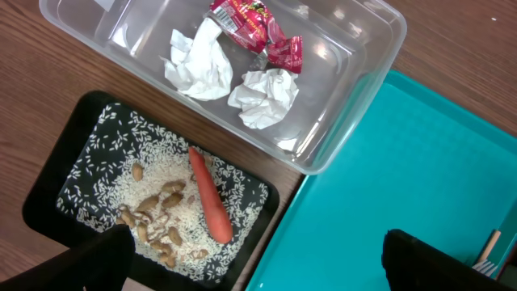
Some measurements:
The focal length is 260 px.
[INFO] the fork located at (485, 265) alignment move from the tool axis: 32.0 centimeters to the right, then 24.1 centimeters down
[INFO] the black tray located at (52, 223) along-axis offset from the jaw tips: 19.2 centimeters
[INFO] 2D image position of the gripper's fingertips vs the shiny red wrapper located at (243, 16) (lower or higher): lower
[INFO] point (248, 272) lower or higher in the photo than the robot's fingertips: lower
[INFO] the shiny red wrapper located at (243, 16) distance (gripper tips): 29.3 centimeters
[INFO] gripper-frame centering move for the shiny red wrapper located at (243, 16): 2.0 centimeters to the left, then 7.4 centimeters up
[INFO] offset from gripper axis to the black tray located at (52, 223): 27.3 centimeters to the left, then 17.1 centimeters down
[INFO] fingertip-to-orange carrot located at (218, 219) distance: 24.6 centimeters
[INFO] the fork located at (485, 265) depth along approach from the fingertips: 18.6 centimeters
